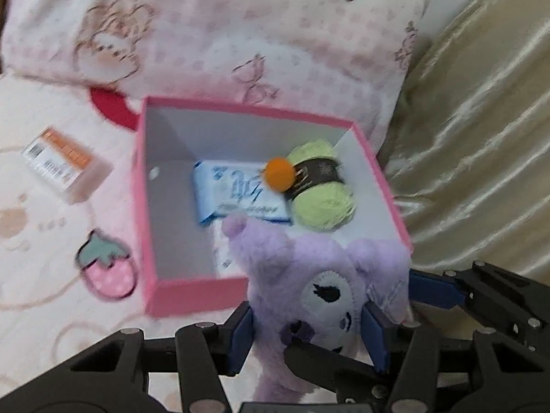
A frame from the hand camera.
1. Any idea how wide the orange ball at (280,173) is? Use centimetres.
4.2
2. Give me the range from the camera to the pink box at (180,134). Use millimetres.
378
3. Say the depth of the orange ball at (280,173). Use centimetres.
42.5
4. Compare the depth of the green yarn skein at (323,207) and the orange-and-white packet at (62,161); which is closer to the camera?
orange-and-white packet
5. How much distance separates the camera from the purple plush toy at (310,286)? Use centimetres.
13.2
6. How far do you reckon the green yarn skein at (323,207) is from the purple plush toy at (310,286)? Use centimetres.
29.8
